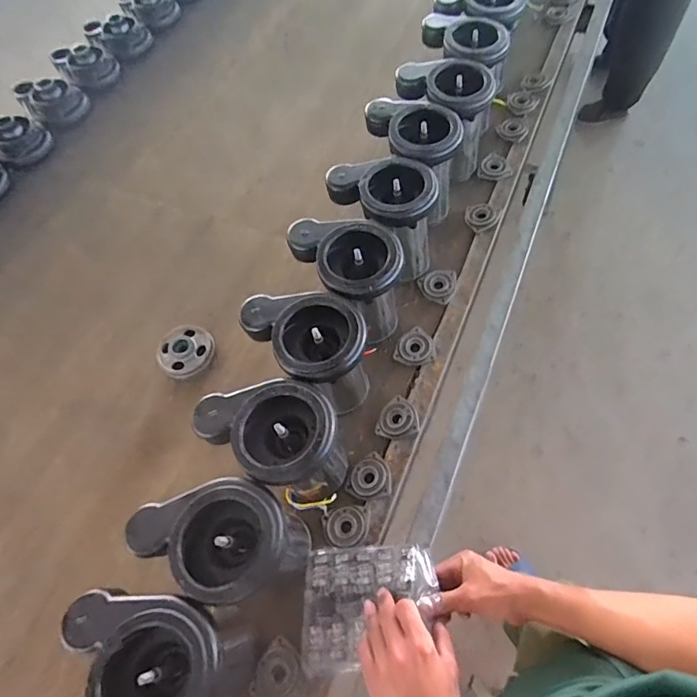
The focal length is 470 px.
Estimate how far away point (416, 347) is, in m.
0.760
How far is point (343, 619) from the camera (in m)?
0.573
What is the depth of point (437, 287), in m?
0.818
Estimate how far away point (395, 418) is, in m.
0.708
